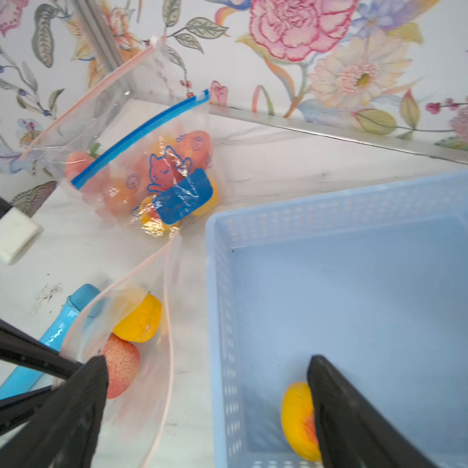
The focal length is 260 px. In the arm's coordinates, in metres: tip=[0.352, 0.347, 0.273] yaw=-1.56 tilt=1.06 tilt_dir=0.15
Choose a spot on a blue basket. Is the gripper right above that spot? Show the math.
Blue basket: pixel (425, 280)
Going straight down, the gripper lands at: (260, 397)
Offset right in the image ≈ 0.208 m
Offset up in the image ≈ 0.112 m
Image right, in the arm's axes = (cos(yaw), sin(yaw)) = (cos(-1.56), sin(-1.56)) = (0.011, -1.000)
Image up, in the arm's axes = (-sin(yaw), cos(yaw)) = (1.000, 0.011)
Move = offset right × image right + offset up × image up = 0.208 × (0.011, -1.000) + 0.112 × (1.000, 0.011) = (0.114, -0.207) m
Target = tip + move = (0.352, 0.347) + (0.114, -0.207) = (0.466, 0.140) m
Length of the move = √(0.114² + (-0.207)²) = 0.236 m
Lined up (within 0.02 m)? 0.236 ≥ 0.02, so no
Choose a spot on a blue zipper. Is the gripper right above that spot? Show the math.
Blue zipper: pixel (165, 116)
Going straight down, the gripper lands at: (260, 397)
Offset right in the image ≈ -0.091 m
Offset up in the image ≈ 0.321 m
Image right, in the arm's axes = (cos(yaw), sin(yaw)) = (cos(-1.56), sin(-1.56)) = (0.011, -1.000)
Image up, in the arm's axes = (-sin(yaw), cos(yaw)) = (1.000, 0.011)
Move = offset right × image right + offset up × image up = -0.091 × (0.011, -1.000) + 0.321 × (1.000, 0.011) = (0.320, 0.095) m
Target = tip + move = (0.352, 0.347) + (0.320, 0.095) = (0.672, 0.442) m
Length of the move = √(0.320² + 0.095²) = 0.334 m
Lined up (within 0.02 m)? 0.334 ≥ 0.02, so no
